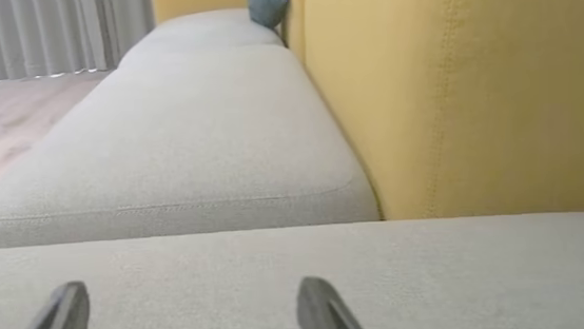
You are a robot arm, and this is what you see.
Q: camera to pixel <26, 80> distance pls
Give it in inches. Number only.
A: 139.8
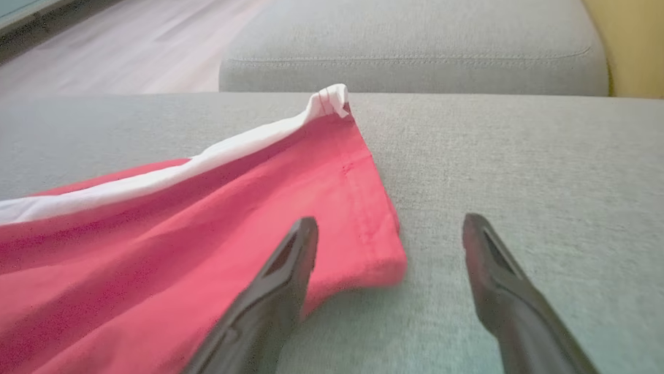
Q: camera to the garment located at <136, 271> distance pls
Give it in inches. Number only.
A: 6.8
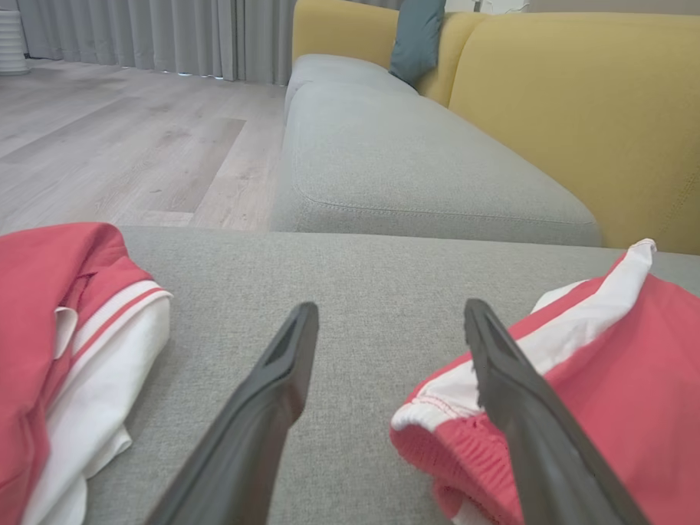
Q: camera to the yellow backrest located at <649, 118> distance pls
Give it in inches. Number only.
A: 23.0
